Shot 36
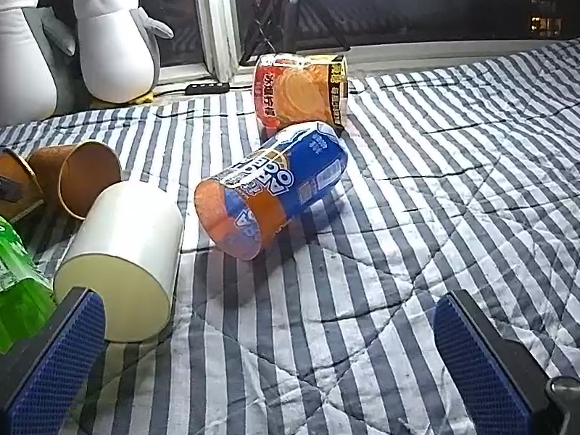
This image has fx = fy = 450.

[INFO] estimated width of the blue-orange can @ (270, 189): 6 cm
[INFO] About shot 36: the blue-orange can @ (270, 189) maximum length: 13 cm
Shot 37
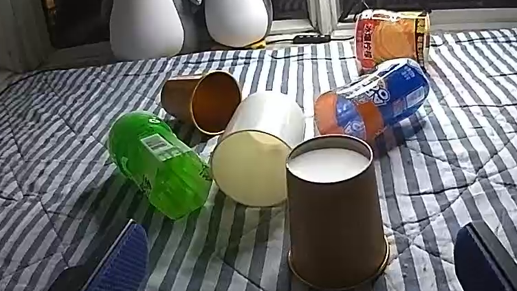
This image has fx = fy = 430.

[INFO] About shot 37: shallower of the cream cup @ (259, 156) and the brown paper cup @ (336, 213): the brown paper cup
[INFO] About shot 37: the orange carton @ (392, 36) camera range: 56 cm
